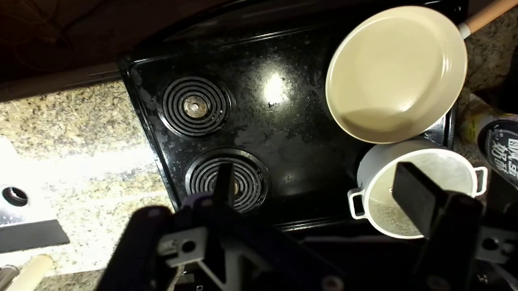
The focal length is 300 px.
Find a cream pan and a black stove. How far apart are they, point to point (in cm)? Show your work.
Cream pan: at (396, 76), depth ~ 66.1 cm
Black stove: at (299, 141), depth ~ 74.2 cm
Gap across the image ~ 25.0 cm
Depth gap = 74.2 - 66.1 = 8.1 cm
Straight-line distance = sqrt(gap across the image**2 + depth gap**2) = sqrt(25.0**2 + 8.1**2) = 26.3 cm
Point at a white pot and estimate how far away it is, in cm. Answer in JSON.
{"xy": [368, 169], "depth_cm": 70.2}
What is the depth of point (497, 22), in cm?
67.4
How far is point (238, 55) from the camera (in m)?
0.650
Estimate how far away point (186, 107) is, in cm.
69.6
